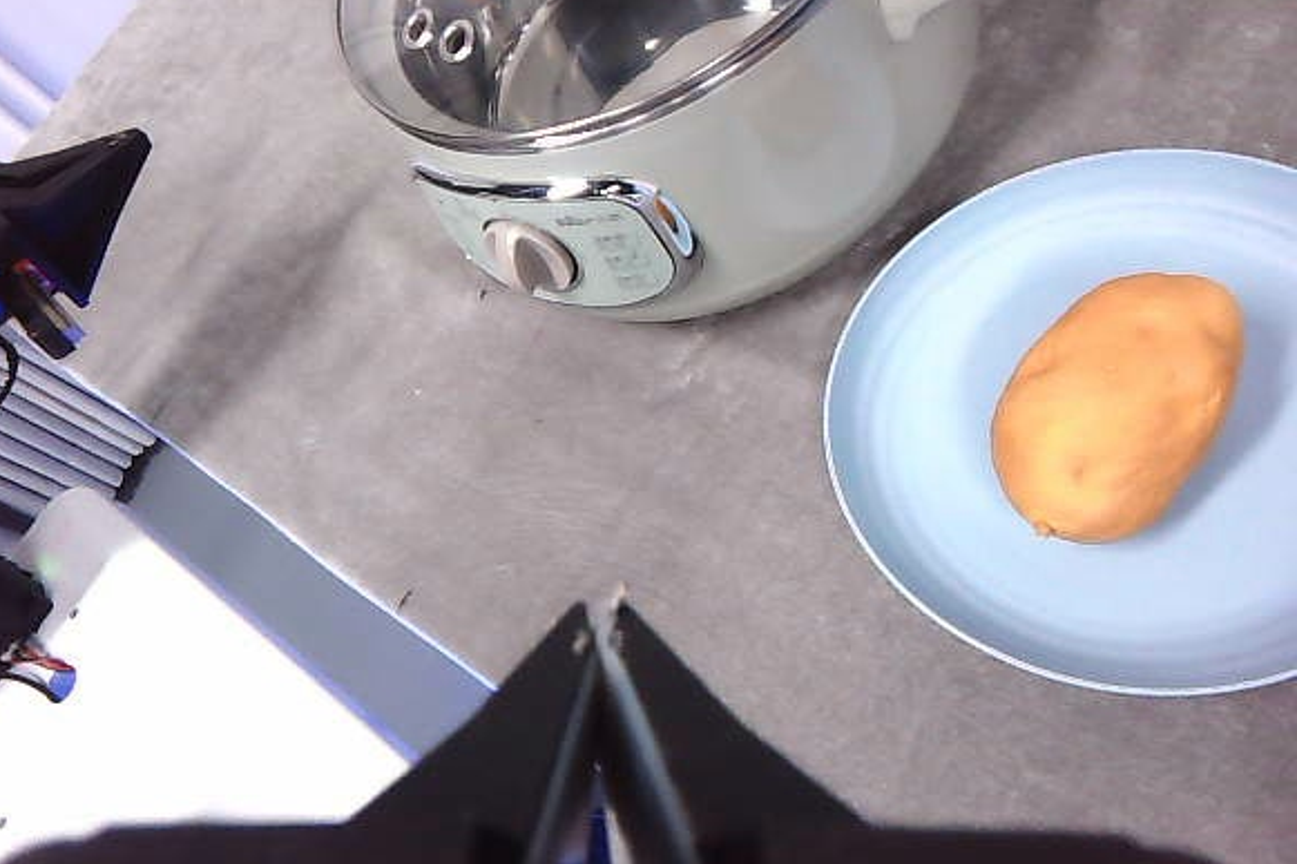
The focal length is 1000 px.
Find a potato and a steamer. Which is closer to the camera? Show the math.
Potato: at (1119, 405), depth ≈ 30.6 cm
Steamer: at (693, 148), depth ≈ 34.4 cm
Compare the depths: 30.6 < 34.4
Answer: potato
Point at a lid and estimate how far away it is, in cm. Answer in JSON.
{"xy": [608, 3], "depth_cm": 50.4}
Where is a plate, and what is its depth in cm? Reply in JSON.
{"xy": [943, 505], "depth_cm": 36.9}
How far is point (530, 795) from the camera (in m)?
0.083
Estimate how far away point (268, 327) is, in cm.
57.1
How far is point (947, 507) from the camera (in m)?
0.369
